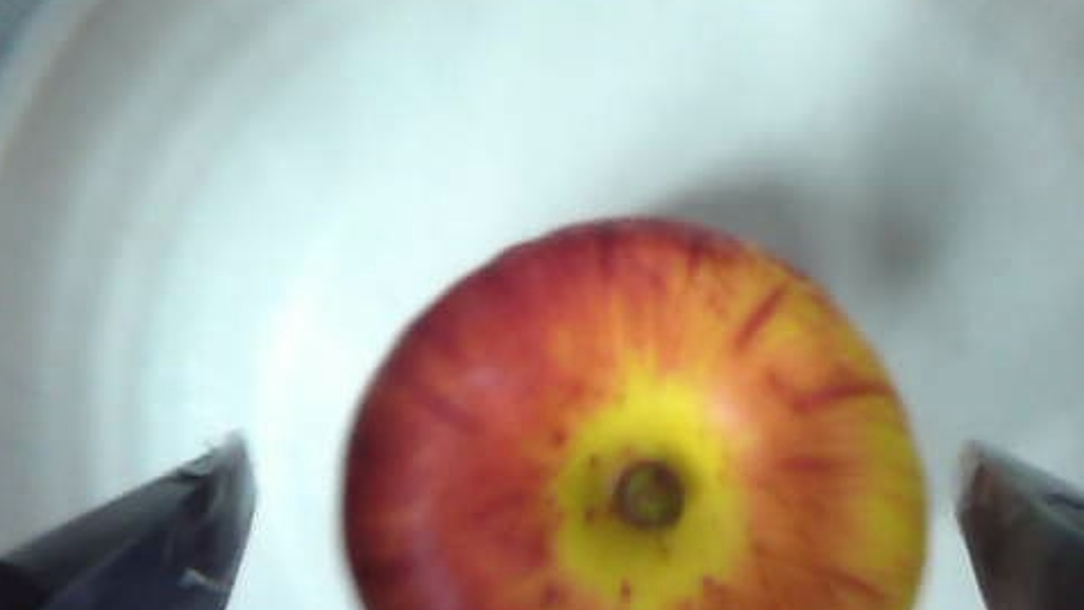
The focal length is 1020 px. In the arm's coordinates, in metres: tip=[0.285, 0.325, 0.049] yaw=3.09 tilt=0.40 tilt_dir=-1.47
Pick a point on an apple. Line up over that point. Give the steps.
Apple: pixel (638, 502)
Spot straight below the gripper: (611, 471)
Offset right in the image: about 0.004 m
Offset up in the image: about 0.002 m
Image right, in the arm's axes = (cos(yaw), sin(yaw)) = (cos(3.09), sin(3.09)) = (-0.999, 0.052)
Image up, in the arm's axes = (-sin(yaw), cos(yaw)) = (-0.052, -0.999)
Move = offset right * image right + offset up * image up = 0.004 * (-0.999, 0.052) + 0.002 * (-0.052, -0.999) = (-0.004, -0.002) m
Goal = tip + move = (0.285, 0.325) + (-0.004, -0.002) = (0.281, 0.323) m
Distance to move = sqrt((-0.004)^2 + (-0.002)^2) = 0.004 m
Lined up before moving (within 0.02 m)? 0.004 < 0.02, so yes
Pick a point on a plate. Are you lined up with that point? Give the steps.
Plate: pixel (144, 141)
Spot straight below the gripper: (611, 471)
Offset right in the image: about -0.073 m
Offset up in the image: about 0.045 m
Image right, in the arm's axes = (cos(yaw), sin(yaw)) = (cos(3.09), sin(3.09)) = (-0.999, 0.052)
Image up, in the arm's axes = (-sin(yaw), cos(yaw)) = (-0.052, -0.999)
Move = offset right * image right + offset up * image up = -0.073 * (-0.999, 0.052) + 0.045 * (-0.052, -0.999) = (0.071, -0.049) m
Goal = tip + move = (0.285, 0.325) + (0.071, -0.049) = (0.356, 0.276) m
Distance to move = sqrt(0.071^2 + (-0.049)^2) = 0.086 m
Lined up (within 0.02 m)? 0.086 >= 0.02, so no
